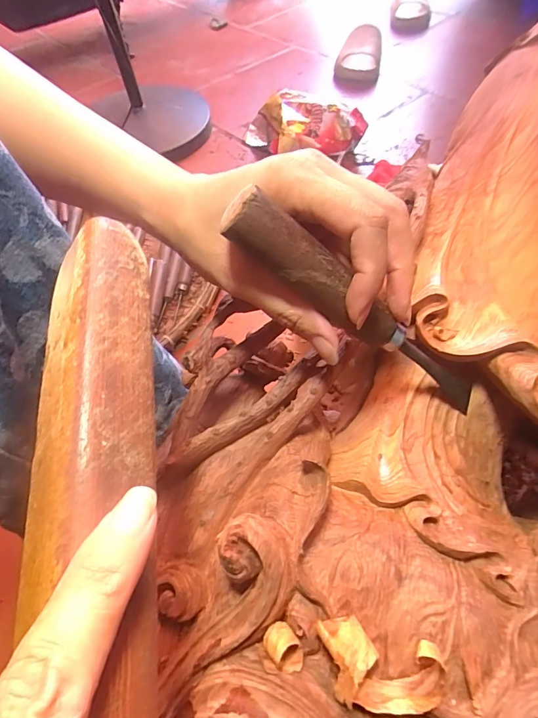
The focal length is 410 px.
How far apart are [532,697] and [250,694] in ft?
0.328

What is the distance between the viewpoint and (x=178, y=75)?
105.4 cm

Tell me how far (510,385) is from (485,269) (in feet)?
0.257

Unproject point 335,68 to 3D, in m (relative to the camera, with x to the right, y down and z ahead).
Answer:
(0.150, -0.653, 0.931)

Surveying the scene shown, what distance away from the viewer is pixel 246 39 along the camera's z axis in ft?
3.710

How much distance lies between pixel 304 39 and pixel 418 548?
1.267 metres

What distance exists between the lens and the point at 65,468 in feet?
0.370

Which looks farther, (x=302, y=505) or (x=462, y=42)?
(x=462, y=42)

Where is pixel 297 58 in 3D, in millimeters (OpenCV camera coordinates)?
(72, -761, 1047)

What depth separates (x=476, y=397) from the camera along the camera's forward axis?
0.779ft

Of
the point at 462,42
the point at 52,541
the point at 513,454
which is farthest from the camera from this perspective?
the point at 462,42

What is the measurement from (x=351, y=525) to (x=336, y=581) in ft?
0.078

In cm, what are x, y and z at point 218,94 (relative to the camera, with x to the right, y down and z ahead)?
(-12.1, -62.7, 98.3)

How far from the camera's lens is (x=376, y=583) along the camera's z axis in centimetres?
16.9

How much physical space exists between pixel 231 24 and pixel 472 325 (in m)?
1.339

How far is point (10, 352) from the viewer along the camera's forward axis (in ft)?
0.661

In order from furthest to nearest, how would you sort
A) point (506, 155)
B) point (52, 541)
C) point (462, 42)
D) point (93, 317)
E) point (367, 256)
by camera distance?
point (462, 42), point (506, 155), point (367, 256), point (93, 317), point (52, 541)

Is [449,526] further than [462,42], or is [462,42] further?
[462,42]

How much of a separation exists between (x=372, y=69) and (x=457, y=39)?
0.306 meters

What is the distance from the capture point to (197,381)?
0.237 m

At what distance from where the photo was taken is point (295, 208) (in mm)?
176

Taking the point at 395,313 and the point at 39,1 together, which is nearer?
the point at 395,313

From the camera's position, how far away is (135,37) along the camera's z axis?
1161mm
